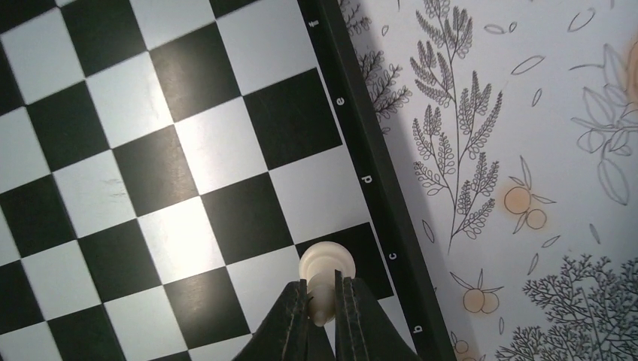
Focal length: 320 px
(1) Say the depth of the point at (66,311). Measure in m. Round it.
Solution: Approximately 0.15 m
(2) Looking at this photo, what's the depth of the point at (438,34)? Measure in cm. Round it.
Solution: Approximately 13 cm
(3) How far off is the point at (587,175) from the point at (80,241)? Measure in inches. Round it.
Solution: Approximately 9 in
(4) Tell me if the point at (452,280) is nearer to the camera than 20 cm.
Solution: Yes
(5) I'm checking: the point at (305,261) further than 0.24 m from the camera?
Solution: No
